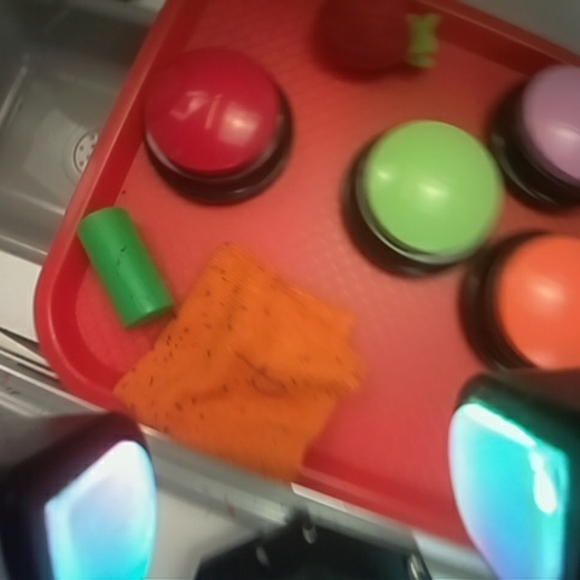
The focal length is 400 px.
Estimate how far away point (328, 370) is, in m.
0.207
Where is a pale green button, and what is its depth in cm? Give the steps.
Position in the image: (431, 180)
Edge pixels: (365, 167), (499, 211)
Size in the image = √((499 − 365)² + (211 − 167)²) = 141 px
Real size ≈ 7.4 cm
Distance from the camera = focal length × real size / size in the image = 400 × 7.4 / 141 = 21.0 cm
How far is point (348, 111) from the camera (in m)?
0.240
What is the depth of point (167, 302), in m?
0.204
